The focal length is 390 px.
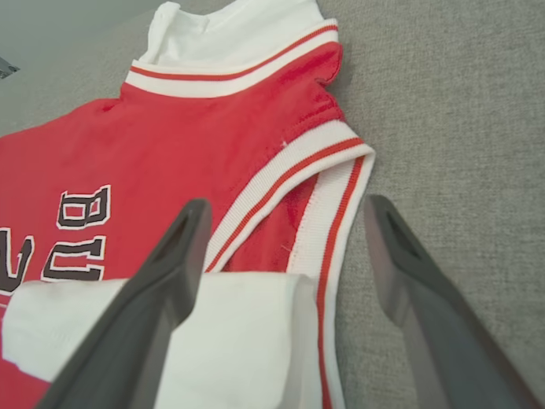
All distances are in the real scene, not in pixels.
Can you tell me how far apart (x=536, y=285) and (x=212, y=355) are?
0.104 m

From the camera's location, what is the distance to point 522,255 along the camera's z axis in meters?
0.118

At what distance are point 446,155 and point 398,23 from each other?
78 mm

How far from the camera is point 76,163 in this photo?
10.49 inches

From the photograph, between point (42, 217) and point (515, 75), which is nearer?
point (515, 75)

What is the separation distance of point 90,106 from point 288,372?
0.792ft

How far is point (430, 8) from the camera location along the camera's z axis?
0.567 feet

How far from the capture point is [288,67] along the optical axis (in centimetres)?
18.2

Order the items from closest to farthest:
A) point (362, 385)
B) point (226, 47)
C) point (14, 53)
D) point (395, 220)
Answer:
1. point (395, 220)
2. point (362, 385)
3. point (226, 47)
4. point (14, 53)

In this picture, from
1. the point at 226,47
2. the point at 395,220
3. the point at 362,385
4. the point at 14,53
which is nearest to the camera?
the point at 395,220

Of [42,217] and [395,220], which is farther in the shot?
[42,217]

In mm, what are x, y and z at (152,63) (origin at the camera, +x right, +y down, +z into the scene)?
(-78, -92, 246)

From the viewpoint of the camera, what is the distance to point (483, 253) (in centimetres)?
12.4

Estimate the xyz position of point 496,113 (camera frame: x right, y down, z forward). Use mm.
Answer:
(81, -33, 138)

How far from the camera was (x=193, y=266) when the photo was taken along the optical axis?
0.089 meters

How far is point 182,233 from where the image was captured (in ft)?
0.300

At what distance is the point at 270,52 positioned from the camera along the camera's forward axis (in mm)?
195

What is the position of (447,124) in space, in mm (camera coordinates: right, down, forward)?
(66, -30, 146)

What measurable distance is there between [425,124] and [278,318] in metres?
0.092

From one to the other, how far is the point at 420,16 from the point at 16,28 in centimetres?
100.4

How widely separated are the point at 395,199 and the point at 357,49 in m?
0.084

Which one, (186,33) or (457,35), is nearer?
(457,35)

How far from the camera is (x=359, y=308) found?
0.137m
